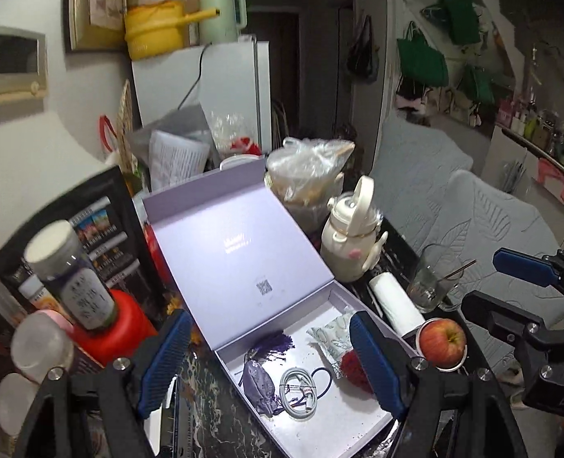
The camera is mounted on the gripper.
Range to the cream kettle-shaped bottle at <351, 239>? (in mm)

395 mm

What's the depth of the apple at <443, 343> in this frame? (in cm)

27.3 cm

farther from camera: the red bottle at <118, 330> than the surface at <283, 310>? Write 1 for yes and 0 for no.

0

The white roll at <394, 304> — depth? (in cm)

39.4 cm

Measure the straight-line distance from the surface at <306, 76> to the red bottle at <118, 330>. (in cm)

387.0 cm

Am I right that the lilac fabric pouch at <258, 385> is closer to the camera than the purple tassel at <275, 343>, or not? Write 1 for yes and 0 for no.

1

